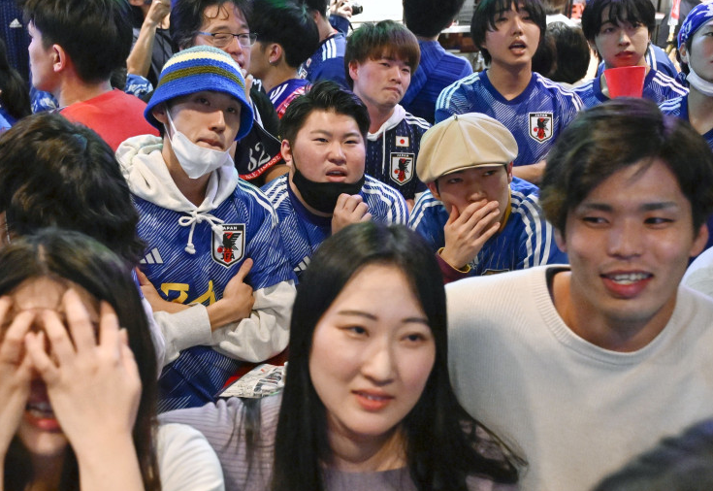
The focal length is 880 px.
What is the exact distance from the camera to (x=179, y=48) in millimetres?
3565

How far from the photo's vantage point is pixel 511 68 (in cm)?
364

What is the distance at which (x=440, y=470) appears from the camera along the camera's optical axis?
4.90ft

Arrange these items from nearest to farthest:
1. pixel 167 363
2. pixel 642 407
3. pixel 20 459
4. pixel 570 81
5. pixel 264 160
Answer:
pixel 20 459 → pixel 642 407 → pixel 167 363 → pixel 264 160 → pixel 570 81

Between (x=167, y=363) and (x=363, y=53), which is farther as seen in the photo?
(x=363, y=53)

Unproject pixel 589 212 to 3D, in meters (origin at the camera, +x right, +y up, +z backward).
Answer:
(0.41, 0.06, -1.55)

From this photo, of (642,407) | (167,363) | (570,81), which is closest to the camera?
(642,407)

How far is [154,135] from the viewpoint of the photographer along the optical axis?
9.16 feet

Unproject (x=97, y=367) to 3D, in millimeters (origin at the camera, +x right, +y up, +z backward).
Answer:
(-355, -167, -1209)

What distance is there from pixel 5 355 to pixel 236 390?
97cm

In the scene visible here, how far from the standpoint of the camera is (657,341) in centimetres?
154

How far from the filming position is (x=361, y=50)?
3510 mm

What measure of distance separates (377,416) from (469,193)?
115 cm

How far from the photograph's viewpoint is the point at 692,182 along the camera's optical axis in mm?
1547

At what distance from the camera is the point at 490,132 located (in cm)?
247

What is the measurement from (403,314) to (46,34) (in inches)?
80.3

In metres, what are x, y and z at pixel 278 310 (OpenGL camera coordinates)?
(-0.21, -0.18, -2.40)

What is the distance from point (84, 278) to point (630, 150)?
0.93 m

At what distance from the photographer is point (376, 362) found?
54.8 inches

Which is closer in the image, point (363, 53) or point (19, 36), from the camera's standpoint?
point (363, 53)

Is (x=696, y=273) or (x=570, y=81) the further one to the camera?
(x=570, y=81)

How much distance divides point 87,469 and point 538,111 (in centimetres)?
282

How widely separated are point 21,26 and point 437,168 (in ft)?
12.4
